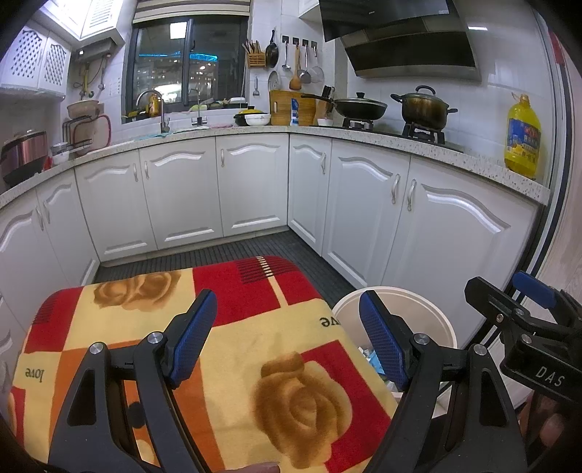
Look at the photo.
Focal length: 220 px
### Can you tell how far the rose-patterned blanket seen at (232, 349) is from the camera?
Somewhere near 25.3cm.

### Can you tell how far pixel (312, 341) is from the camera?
Somewhere near 26.9cm.

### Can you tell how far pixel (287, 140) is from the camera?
Somewhere near 134.9cm.

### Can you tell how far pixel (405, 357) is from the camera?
Somewhere near 6.5cm.

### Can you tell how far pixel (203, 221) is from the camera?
Somewhere near 136.0cm.

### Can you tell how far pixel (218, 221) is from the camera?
Somewhere near 140.6cm.

